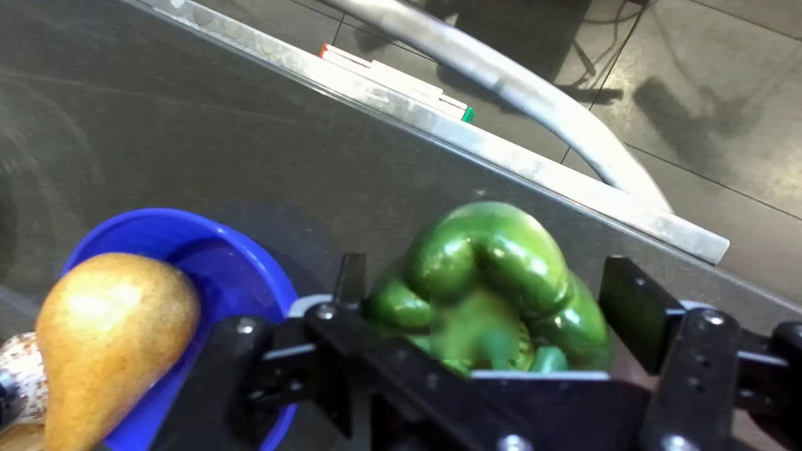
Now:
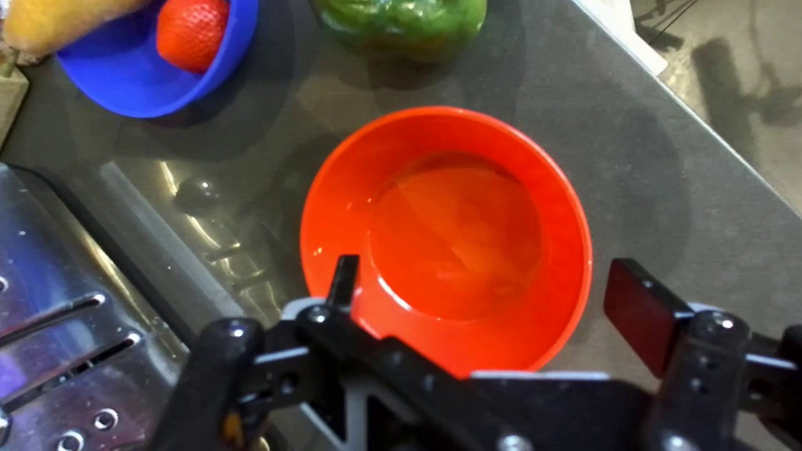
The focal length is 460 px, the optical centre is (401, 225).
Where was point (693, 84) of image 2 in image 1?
[646, 124]
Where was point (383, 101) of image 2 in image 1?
hidden
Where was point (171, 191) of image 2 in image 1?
out of view
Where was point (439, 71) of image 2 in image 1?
hidden
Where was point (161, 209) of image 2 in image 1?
out of view
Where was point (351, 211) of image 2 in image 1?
out of view
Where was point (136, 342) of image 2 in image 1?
out of view
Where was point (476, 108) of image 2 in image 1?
hidden
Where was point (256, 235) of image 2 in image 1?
out of view
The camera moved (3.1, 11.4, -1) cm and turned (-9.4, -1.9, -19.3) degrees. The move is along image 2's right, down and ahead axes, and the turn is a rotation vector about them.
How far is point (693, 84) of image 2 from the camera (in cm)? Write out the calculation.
In image 1: (646, 124)
Lens distortion: small
Corrected for the turn = (646, 124) rotated by (9.4, 1.9, 19.3) degrees = (709, 136)
Parallax in y = 136 - 84 = 52 px
Pixels from centre = 136 - 225 = -89 px
Depth = (focal length * move down - pixels from centre * move ahead) / parallax = (460 * 11.4 - (-89) * (-1)) / 52 = (5244 - 89) / 52 = 5155 / 52 = 99.1 cm
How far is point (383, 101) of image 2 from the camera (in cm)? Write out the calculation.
In image 1: hidden, so can't triangulate
Depth by eye: about 25.4 cm
